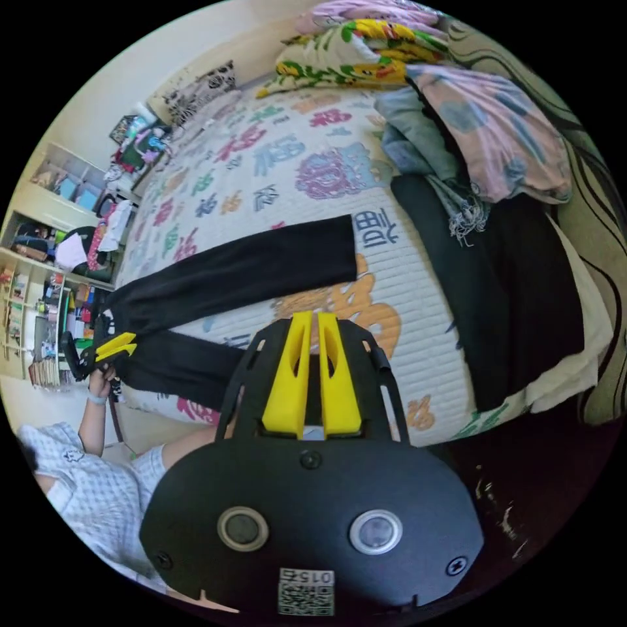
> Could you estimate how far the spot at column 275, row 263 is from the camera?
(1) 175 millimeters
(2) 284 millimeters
2
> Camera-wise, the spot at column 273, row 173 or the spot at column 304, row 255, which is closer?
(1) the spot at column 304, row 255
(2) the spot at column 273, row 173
1
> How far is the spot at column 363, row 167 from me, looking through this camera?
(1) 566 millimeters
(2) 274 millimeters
2
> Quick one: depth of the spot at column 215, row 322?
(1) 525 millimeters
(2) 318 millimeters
2
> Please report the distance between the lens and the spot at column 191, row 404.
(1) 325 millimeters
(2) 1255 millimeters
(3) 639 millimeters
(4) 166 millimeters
1
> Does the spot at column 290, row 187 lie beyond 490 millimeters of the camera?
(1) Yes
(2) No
2
